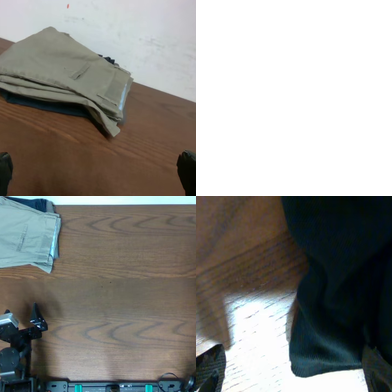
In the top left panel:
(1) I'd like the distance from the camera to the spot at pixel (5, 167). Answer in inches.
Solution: 3.4
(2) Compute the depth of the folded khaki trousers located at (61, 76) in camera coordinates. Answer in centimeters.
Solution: 33.9
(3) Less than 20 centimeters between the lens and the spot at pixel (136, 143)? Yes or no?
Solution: no
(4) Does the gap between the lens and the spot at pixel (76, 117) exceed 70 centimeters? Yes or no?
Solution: no
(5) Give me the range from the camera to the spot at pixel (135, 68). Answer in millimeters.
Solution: 586
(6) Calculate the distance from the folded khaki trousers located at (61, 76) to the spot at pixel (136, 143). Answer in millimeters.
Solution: 202
